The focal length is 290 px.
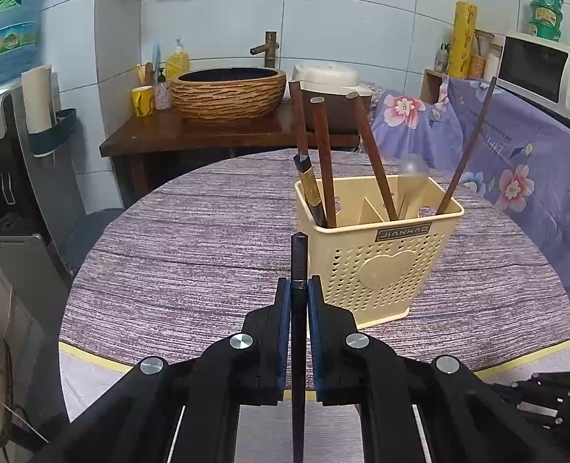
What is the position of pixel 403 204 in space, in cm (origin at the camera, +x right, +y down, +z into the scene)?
(12.2, -2.7, 28.2)

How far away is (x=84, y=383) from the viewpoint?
22.4 centimetres

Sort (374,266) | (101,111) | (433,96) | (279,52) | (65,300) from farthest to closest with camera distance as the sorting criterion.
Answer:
(433,96)
(279,52)
(65,300)
(101,111)
(374,266)

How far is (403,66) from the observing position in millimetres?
1105

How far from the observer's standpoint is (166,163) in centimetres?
97.6

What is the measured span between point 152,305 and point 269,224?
8.47 inches

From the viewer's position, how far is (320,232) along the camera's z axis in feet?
0.655

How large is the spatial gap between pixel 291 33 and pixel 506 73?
2.883ft

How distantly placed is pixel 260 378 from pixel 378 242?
6.67 inches

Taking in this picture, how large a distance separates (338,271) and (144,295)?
0.801 feet

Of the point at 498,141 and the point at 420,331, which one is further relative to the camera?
the point at 498,141

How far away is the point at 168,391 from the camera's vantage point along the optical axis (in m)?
0.065

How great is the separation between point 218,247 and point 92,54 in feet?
2.423

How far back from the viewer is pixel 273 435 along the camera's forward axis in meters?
0.214

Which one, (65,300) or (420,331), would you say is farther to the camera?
(65,300)

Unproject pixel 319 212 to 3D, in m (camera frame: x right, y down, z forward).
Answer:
(0.023, -0.012, 0.190)

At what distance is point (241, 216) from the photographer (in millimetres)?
466

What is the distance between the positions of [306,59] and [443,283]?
3.503ft

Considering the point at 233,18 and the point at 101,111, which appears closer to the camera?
the point at 101,111

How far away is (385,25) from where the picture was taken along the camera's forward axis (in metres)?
0.977

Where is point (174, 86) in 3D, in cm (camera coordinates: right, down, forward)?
(-34.1, -43.1, 75.5)

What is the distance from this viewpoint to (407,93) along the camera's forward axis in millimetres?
1191

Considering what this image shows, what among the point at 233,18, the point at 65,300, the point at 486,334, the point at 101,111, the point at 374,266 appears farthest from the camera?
the point at 233,18
